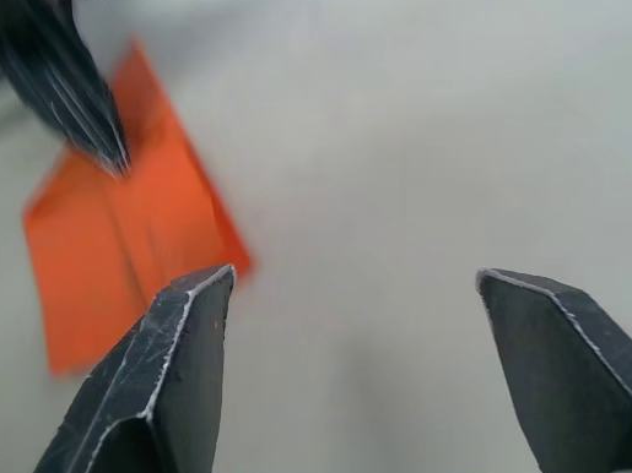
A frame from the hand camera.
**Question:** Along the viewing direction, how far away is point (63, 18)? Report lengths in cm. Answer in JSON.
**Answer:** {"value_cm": 18.8}

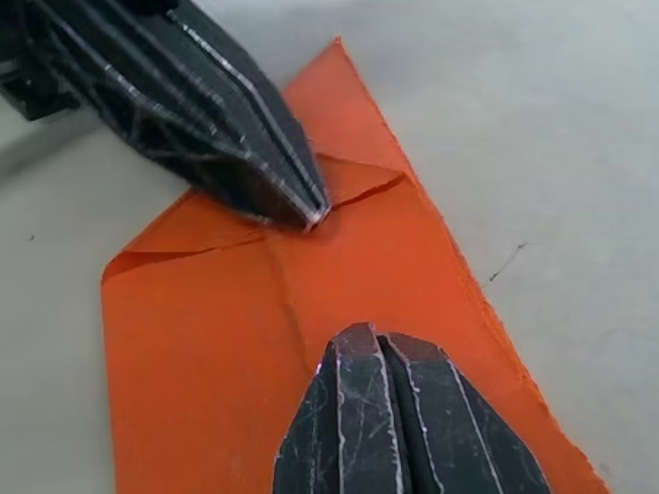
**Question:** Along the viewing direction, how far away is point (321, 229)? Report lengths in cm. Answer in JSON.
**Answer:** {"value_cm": 12.2}

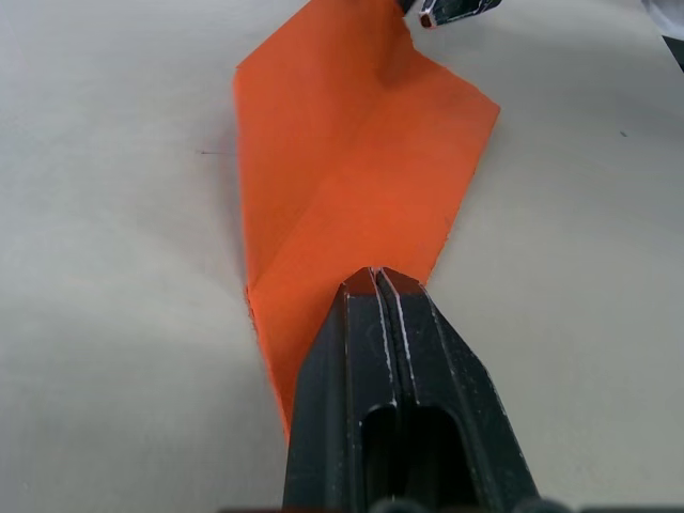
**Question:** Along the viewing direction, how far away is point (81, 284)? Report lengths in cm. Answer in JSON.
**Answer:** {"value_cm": 9.3}

